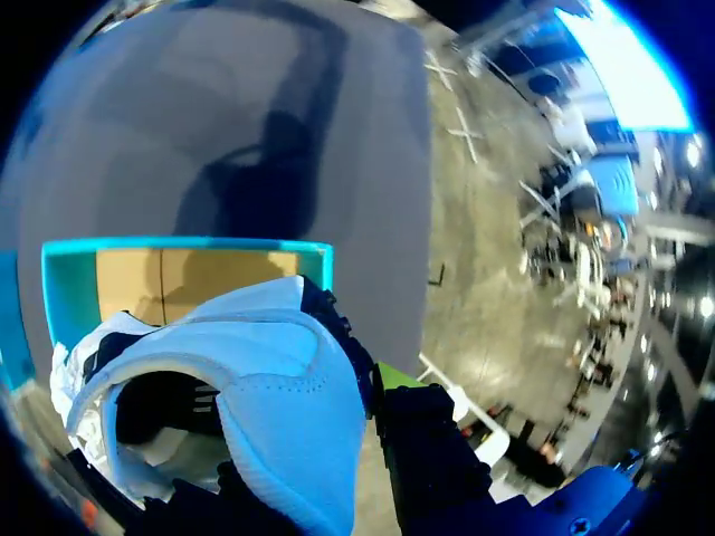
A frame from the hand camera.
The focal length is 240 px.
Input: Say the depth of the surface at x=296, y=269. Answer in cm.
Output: I'd say 33.4 cm.
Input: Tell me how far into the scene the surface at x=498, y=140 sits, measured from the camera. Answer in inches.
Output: Estimated at 65.0 in.
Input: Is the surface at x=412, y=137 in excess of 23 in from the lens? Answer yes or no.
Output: no
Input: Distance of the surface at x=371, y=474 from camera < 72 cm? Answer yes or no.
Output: no
